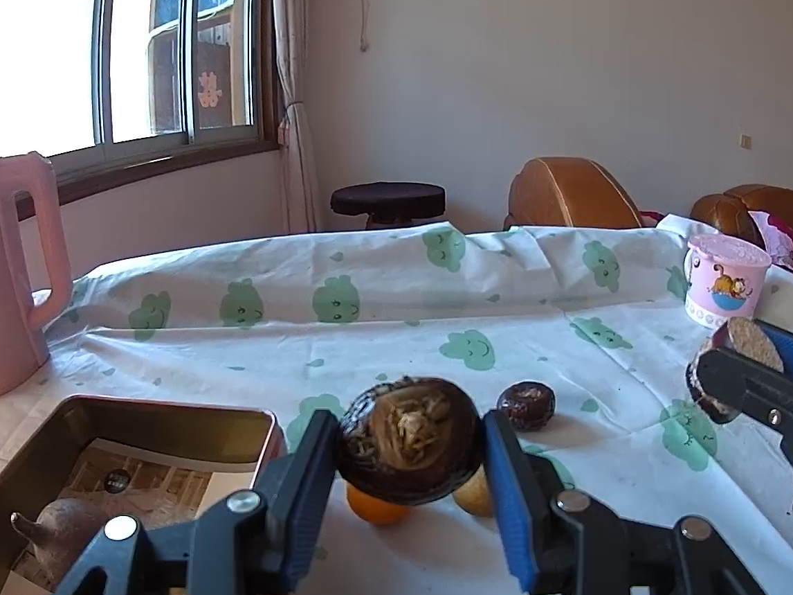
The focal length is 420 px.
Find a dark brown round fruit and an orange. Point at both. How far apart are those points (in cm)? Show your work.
Dark brown round fruit: pixel (411, 438), depth ≈ 10.1 cm
Orange: pixel (384, 517), depth ≈ 17.7 cm
Difference across the image ≈ 6.3 cm
Depth difference = 17.7 - 10.1 = 7.6 cm
Distance = √(difference across the image² + depth difference²) = √(6.3² + 7.6²) = 9.9 cm
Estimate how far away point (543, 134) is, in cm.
221.4
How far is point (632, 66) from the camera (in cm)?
193.0
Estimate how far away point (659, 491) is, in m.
0.190
